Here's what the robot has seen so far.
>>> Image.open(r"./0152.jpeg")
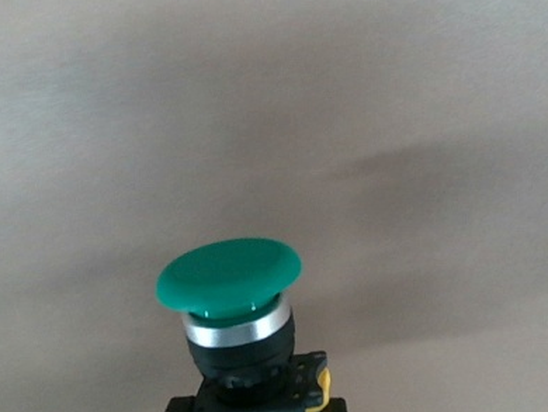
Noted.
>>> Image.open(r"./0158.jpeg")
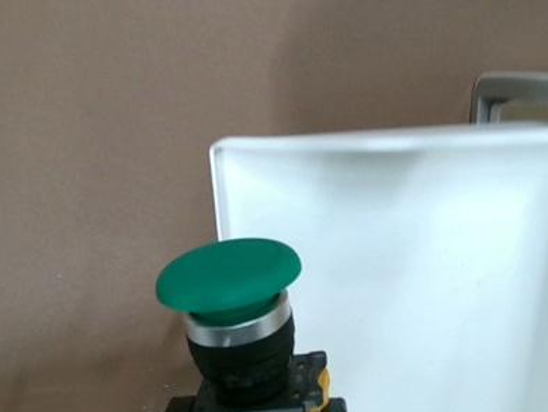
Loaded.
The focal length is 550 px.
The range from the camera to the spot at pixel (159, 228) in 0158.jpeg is 35.7 cm.
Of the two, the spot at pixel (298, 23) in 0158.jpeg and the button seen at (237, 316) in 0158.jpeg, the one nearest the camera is the button seen at (237, 316) in 0158.jpeg.
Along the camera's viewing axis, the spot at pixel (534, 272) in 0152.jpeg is 19.6 cm out.
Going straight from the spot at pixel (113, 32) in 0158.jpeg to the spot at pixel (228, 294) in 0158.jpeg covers 23.7 cm.
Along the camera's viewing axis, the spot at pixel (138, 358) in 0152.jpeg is 24.1 cm out.
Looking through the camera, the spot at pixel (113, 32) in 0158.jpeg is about 32.3 cm away.
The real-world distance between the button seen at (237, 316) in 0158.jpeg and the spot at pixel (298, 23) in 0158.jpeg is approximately 22.9 cm.
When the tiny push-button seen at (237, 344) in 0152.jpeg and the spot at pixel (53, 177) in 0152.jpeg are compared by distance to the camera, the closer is the tiny push-button seen at (237, 344) in 0152.jpeg.
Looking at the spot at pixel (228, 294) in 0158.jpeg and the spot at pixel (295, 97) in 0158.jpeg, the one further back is the spot at pixel (295, 97) in 0158.jpeg.
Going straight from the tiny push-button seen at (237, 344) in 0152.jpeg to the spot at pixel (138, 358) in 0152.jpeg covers 11.8 cm.
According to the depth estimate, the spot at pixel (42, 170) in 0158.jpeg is 34.5 cm from the camera.
